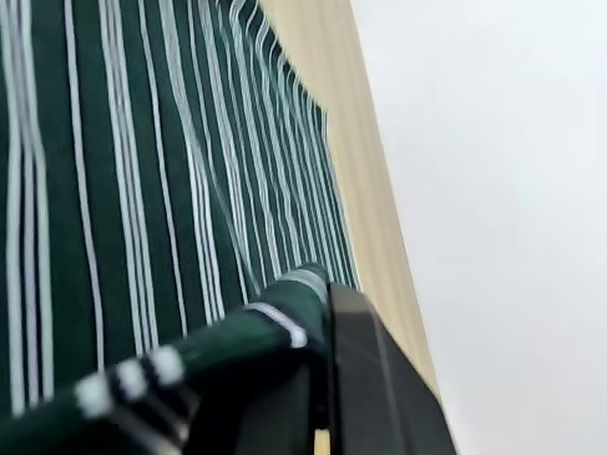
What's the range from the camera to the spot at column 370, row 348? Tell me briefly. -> Its depth is about 0.068 metres.
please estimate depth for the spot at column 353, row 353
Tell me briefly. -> Its depth is about 0.066 metres.
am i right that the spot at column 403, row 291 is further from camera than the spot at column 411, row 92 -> no
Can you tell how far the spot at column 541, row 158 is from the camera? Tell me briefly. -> That's 0.627 metres.
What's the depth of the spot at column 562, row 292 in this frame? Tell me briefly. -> 0.592 metres, roughly.
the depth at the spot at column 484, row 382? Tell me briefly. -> Roughly 0.604 metres.
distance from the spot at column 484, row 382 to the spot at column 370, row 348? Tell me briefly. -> They're about 0.643 metres apart.
